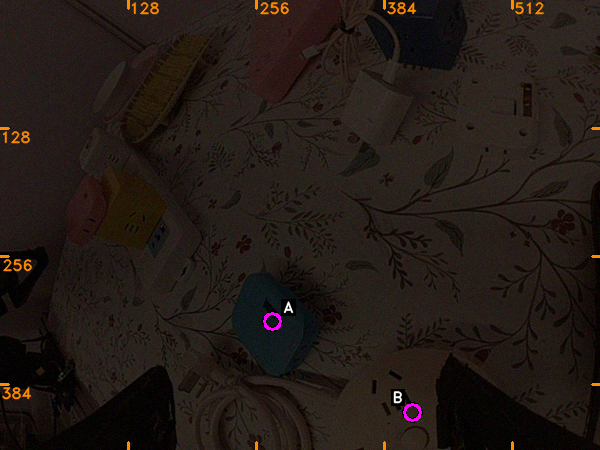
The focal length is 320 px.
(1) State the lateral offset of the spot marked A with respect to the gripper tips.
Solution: To be in line with the spot marked A, the fingertips should slide 2.0 centimetres to the left.
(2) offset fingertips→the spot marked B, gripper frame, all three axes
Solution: The gripper-frame move from the fingertips to the spot marked B is 5.6 centimetres to the right, 6.0 centimetres down and 2.1 centimetres forward.
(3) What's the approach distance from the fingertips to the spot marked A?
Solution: Along the tool axis, the spot marked A sits beyond the tool tip by 9.7 centimetres.
